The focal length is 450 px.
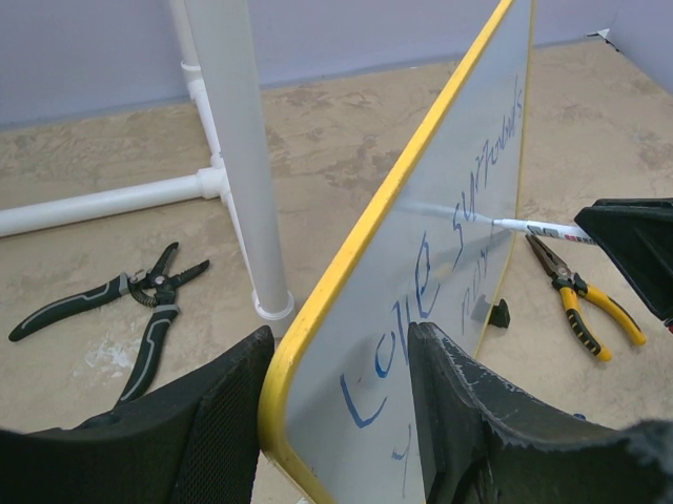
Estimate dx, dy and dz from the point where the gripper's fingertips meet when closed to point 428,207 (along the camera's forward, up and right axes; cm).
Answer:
(4.6, 4.5, 3.6)

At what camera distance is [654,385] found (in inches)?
16.19

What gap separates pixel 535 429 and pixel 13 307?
496 millimetres

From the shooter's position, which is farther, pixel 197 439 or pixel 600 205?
pixel 600 205

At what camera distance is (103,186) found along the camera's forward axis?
0.531 metres

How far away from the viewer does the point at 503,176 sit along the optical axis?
343mm

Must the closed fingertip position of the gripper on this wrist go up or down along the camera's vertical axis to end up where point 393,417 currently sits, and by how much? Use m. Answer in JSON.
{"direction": "down", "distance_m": 0.053}

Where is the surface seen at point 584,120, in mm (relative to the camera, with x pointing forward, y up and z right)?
(657, 201, 378)

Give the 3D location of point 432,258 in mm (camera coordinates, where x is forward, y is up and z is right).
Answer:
(217, -3, 47)

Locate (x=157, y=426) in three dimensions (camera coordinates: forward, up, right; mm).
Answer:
(68, -26, -26)

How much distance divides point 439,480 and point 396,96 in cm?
64.0

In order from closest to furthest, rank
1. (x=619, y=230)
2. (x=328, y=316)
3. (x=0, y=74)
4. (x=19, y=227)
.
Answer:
(x=328, y=316)
(x=619, y=230)
(x=19, y=227)
(x=0, y=74)

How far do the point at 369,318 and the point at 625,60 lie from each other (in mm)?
881

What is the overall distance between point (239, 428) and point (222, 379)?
0.045 ft

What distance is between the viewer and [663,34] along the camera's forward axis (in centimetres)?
75.7

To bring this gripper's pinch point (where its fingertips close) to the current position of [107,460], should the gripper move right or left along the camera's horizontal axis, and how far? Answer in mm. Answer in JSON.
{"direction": "left", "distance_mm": 28}

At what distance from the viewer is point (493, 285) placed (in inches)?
16.14

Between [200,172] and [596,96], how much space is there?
0.624 m

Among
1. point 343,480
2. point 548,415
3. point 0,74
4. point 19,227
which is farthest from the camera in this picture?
point 0,74

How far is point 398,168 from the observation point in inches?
6.39

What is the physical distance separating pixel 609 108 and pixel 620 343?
0.429 meters

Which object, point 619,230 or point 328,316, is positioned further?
point 619,230

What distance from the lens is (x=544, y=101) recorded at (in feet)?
2.233

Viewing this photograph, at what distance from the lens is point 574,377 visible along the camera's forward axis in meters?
0.415

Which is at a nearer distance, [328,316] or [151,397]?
[151,397]

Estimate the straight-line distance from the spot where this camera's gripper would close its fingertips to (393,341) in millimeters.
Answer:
47

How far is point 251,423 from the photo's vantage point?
0.360 ft
